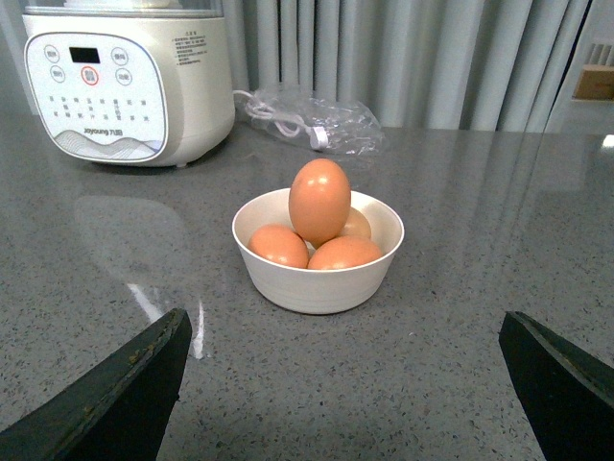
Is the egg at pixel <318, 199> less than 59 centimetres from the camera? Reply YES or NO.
YES

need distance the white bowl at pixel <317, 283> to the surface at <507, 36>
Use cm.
59.1 centimetres

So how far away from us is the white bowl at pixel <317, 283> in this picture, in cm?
22.9 centimetres

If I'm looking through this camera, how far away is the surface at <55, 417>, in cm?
6.2 centimetres

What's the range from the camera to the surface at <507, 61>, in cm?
61.8 centimetres

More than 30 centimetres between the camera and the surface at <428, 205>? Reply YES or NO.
YES

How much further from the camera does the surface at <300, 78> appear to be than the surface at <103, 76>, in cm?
25.7 centimetres

